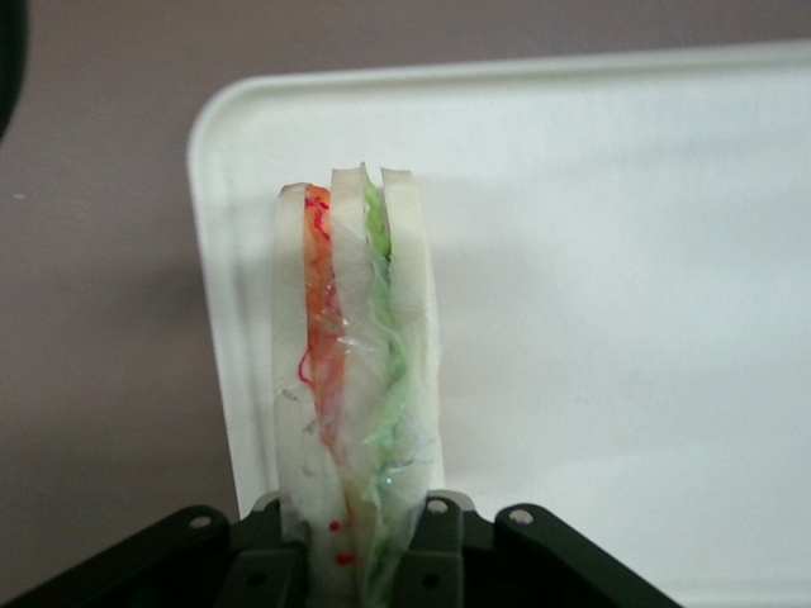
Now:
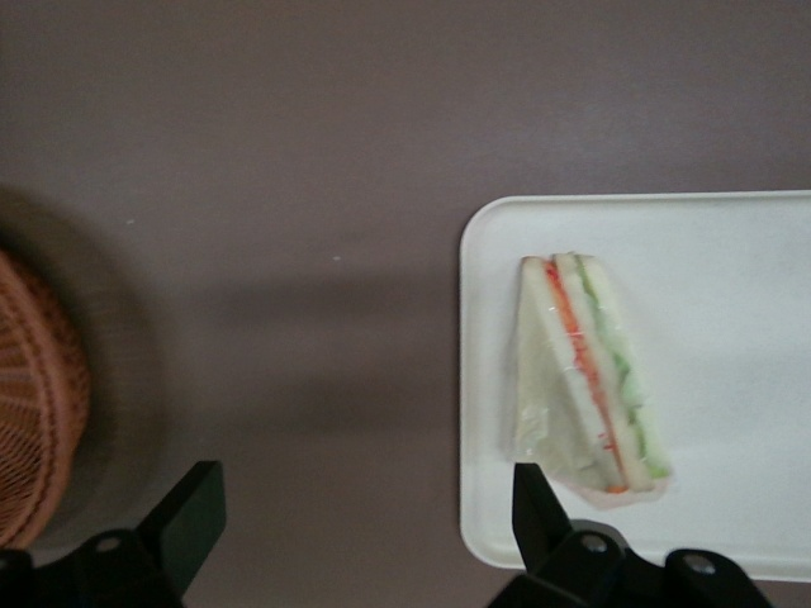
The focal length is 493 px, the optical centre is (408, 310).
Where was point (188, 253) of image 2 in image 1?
out of view
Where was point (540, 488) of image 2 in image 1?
on the gripper
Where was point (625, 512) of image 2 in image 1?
hidden
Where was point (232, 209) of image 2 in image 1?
out of view
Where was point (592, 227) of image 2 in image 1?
[395, 127]
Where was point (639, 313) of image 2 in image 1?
[477, 255]
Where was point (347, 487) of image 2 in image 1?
[97, 532]
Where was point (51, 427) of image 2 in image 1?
out of view
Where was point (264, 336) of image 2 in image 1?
out of view
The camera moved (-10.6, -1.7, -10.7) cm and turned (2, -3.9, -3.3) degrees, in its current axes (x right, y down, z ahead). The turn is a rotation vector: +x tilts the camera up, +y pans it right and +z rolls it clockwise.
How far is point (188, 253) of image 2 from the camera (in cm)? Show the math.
In image 1: out of view, so can't triangulate
Depth by eye ≈ 34.5 cm
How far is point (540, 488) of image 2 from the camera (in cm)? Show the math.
In image 1: it moves with the camera, so can't triangulate
Depth by eye ≈ 12.8 cm
